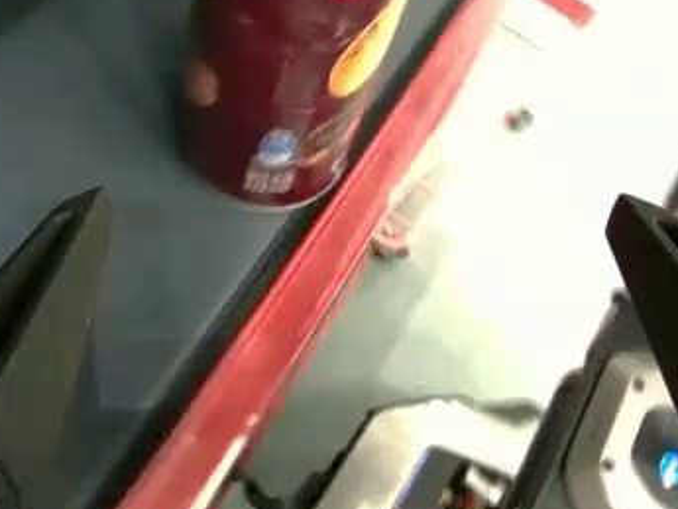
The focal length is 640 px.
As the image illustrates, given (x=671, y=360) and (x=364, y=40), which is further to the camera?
(x=364, y=40)

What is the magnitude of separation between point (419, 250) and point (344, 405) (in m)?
0.37

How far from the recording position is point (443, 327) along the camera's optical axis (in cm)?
134.6

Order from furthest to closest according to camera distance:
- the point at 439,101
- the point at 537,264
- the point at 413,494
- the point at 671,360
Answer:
the point at 537,264 → the point at 413,494 → the point at 439,101 → the point at 671,360

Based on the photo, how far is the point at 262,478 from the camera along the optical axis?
43.83 inches

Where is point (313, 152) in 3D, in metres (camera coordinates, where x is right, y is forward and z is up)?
(-0.009, 0.217, 0.034)

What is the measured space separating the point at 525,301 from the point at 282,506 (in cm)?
69.7

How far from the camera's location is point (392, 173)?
287 mm

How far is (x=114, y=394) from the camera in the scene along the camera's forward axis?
20.0 cm

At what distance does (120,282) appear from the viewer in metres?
0.22

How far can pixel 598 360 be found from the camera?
1.457ft

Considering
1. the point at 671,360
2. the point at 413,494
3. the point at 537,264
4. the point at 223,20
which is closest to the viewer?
the point at 671,360

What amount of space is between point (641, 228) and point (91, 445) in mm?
160

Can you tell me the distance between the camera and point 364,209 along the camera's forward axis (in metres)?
0.27

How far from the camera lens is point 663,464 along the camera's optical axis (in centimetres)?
39.9

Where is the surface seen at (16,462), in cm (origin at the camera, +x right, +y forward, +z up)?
(-4.3, 8.5, -2.8)

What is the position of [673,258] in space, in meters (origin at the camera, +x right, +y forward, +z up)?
(0.055, 0.109, -0.001)

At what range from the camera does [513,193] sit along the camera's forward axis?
1524 millimetres

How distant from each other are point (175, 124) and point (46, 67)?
5.5 cm

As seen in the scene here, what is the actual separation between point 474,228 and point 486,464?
1.918ft

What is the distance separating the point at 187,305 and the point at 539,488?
273 mm

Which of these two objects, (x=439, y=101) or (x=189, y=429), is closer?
(x=189, y=429)

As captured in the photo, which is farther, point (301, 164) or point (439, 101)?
point (439, 101)
